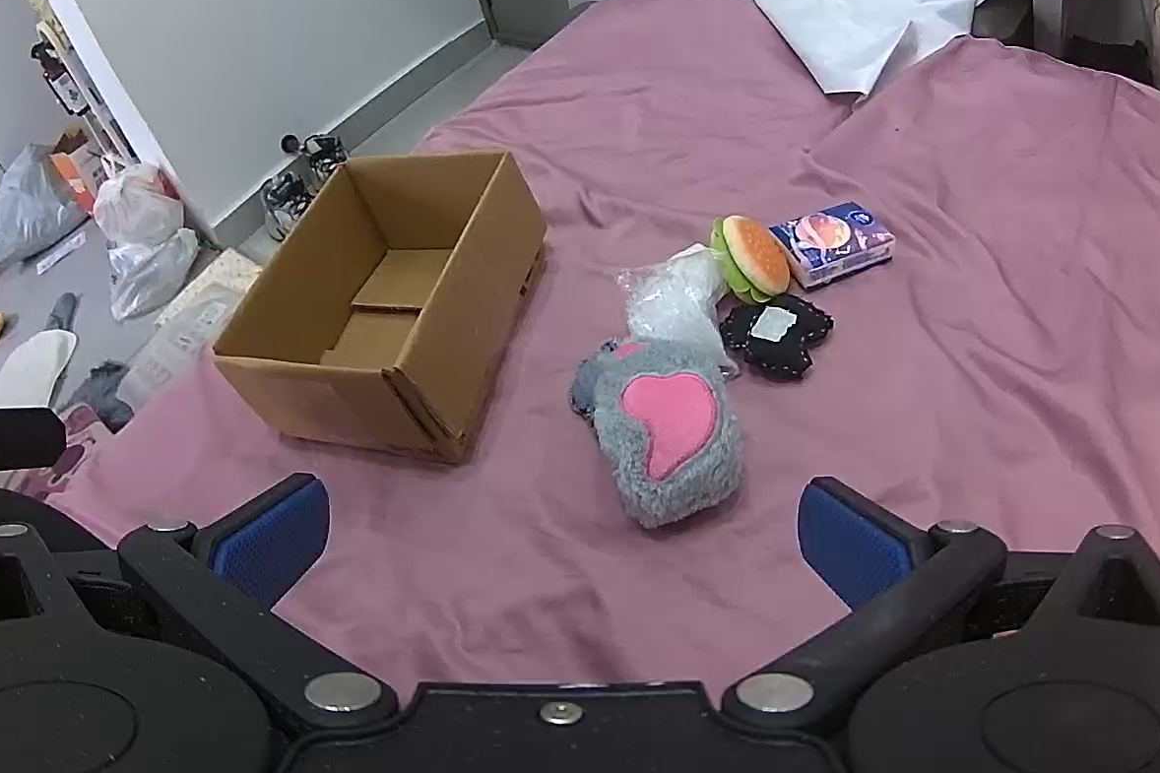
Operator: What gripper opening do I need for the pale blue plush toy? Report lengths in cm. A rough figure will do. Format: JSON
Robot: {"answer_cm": 7}
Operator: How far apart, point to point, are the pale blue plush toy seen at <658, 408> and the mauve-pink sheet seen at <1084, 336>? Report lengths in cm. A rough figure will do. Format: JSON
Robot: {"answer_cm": 28}
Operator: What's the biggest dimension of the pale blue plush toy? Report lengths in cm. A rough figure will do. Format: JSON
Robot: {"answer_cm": 9}
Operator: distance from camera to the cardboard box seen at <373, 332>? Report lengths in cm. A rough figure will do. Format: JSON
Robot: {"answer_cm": 55}
